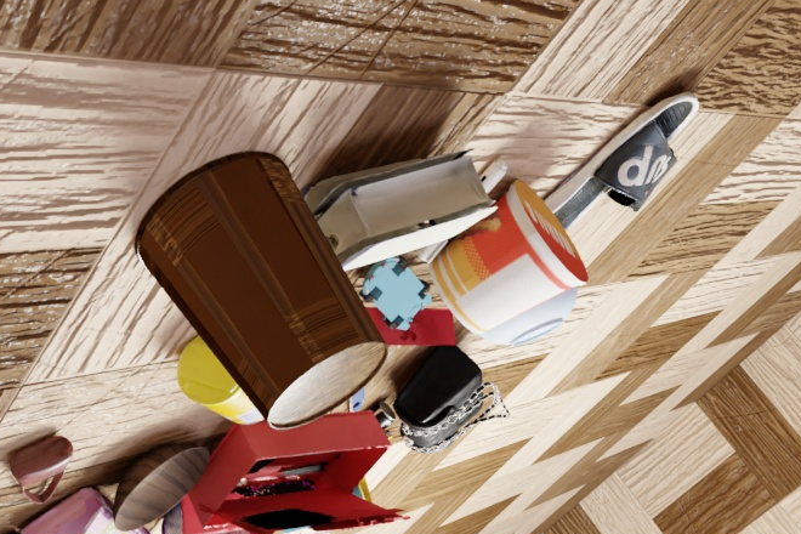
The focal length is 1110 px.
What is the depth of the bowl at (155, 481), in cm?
114.7
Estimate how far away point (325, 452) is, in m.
1.398
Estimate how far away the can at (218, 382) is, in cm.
102.5
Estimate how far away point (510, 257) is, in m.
1.075
